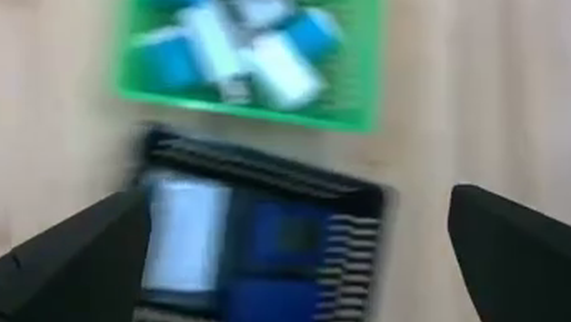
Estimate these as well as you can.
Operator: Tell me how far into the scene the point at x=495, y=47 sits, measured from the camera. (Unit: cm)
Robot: 43.3 centimetres
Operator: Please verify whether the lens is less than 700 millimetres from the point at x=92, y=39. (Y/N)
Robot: Y
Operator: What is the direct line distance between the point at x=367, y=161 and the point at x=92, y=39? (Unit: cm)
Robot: 20.1 centimetres
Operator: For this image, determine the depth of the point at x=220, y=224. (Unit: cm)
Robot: 32.6 centimetres
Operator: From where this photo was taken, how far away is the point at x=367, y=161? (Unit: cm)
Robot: 38.5 centimetres
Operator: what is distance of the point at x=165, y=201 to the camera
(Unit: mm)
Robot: 315 millimetres
